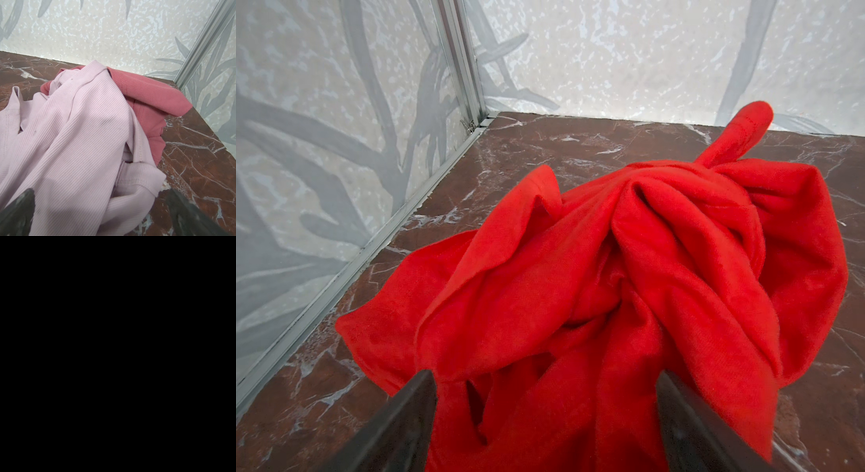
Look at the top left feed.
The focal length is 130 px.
how far sideways is the lilac cloth at pixel (68, 143) from the tool tip
Report lengths in millimeters. Use signs: + is right.

-26

how far sideways is the rose cloth at pixel (150, 96) from the tool tip
Report lengths in millimeters. Count right as positive.

68

Along the approach direction, how far is the rose cloth at pixel (150, 96) past the fingertips, in millimeters?

103

How far is the rose cloth at pixel (150, 96) from the tool's pointing line, up or down, in the wrist camera image, in millimeters? Count up as positive.

35

Using the camera on the wrist, should the hand be nudged up or down to point right at the lilac cloth at pixel (68, 143)?

up

What is the depth gap between the gripper fingertips and the lilac cloth at pixel (68, 143), along the approach direction only, in millimeters?

36

